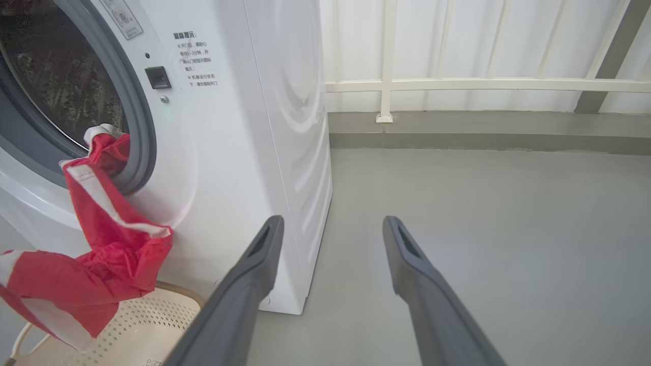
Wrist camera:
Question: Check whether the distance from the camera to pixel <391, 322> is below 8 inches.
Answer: no

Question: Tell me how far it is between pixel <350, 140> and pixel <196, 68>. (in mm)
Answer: 813

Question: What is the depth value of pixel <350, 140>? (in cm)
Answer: 99.8

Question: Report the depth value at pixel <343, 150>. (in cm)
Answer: 103.6

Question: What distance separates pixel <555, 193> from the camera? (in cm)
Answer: 71.1

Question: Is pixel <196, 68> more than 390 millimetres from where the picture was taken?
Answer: no

